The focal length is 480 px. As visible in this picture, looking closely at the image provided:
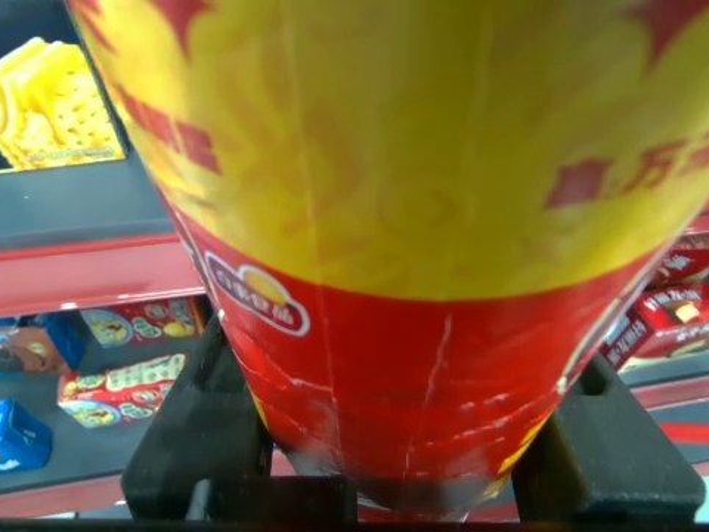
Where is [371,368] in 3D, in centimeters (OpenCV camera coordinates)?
(0.2, 1.2, 5.5)

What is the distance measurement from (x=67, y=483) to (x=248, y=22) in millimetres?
645

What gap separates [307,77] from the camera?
34mm

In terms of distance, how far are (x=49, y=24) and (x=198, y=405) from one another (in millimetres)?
264

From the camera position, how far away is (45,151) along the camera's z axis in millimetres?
300

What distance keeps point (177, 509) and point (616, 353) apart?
737 millimetres

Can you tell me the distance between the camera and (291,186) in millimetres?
40

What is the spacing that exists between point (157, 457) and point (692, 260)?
810 millimetres

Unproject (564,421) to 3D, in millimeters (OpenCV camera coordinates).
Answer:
(34, 25, 79)

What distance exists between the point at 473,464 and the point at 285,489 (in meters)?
0.029

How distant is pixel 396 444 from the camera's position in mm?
68

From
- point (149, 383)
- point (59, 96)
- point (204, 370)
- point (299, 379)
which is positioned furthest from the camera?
point (149, 383)

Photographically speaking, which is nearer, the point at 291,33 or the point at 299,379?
the point at 291,33

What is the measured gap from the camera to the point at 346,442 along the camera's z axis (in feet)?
0.230

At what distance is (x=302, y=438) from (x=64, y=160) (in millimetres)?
307

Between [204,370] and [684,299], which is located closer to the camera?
[204,370]

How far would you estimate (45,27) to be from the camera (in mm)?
251

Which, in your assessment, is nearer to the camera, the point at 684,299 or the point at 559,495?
the point at 559,495

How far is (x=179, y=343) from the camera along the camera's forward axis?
642 mm

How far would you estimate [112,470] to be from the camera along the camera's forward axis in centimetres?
53.9

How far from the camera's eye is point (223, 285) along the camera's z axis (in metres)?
0.055

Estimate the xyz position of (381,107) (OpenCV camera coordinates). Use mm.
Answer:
(2, -11, 34)

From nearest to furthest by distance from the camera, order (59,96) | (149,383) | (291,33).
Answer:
(291,33) < (59,96) < (149,383)
